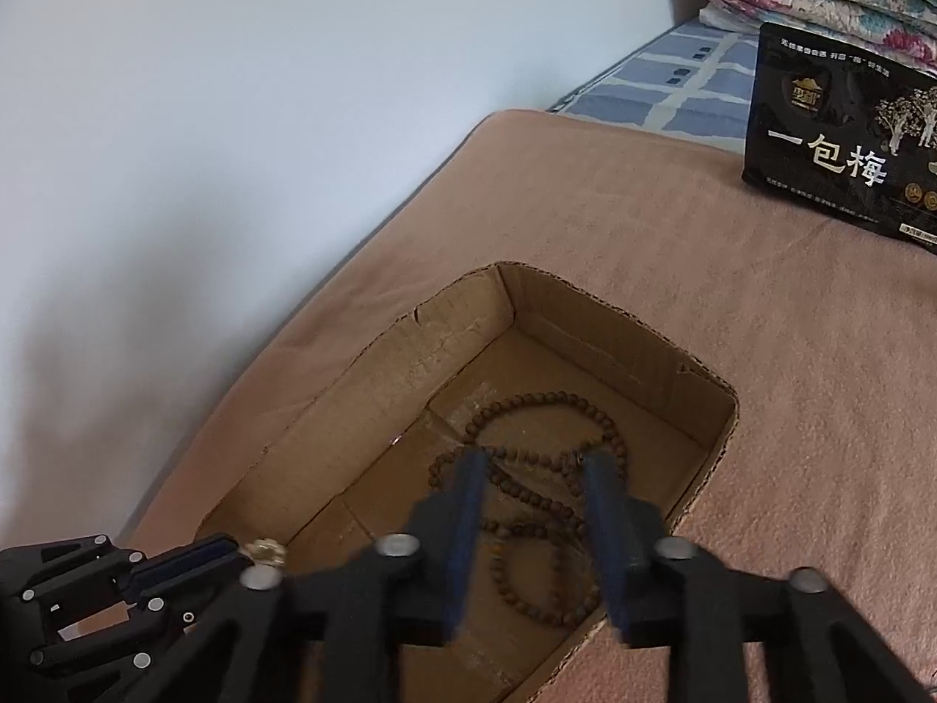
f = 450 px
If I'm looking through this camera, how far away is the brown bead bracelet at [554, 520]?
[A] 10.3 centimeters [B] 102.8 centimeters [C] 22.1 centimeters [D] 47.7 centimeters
[C]
